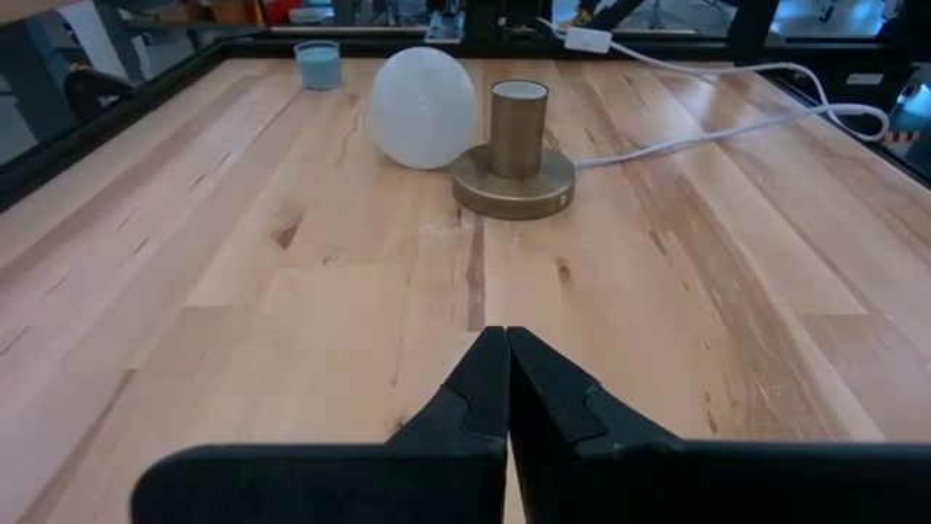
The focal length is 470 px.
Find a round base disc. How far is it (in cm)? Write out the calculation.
Location: (512, 198)
Opposite edges: (453, 178), (573, 187)
Size in the image = √((573 − 453)² + (187 − 178)²) = 120 px
Actual size ≈ 9.1 cm
Depth = focal length × actual size ÷ size in the image = 470 × 9.1 ÷ 120 = 35.6 cm
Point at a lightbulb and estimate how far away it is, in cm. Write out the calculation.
Location: (422, 106)
Opposite edges: (422, 47), (422, 168)
Size in the image = 168 − 47 = 121 px
Actual size ≈ 9.5 cm
Depth = focal length × actual size ÷ size in the image = 470 × 9.5 ÷ 121 = 36.9 cm
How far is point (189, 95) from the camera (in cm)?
54.6
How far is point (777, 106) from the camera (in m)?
0.521
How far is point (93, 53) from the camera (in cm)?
216.7
